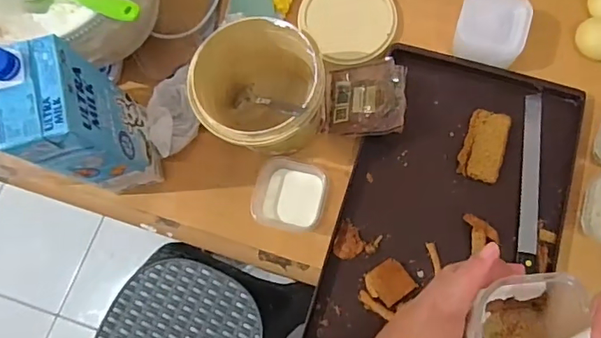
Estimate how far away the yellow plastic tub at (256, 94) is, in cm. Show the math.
Endpoints: (187, 85), (325, 85)
Real size ≈ 15.0 cm
Size in pixels = 325 - 187 = 138 px
Focal length ≈ 500 px
Distance from the camera = focal length * real size / size in pixels = 500 * 15.0 / 138 = 54.3 cm
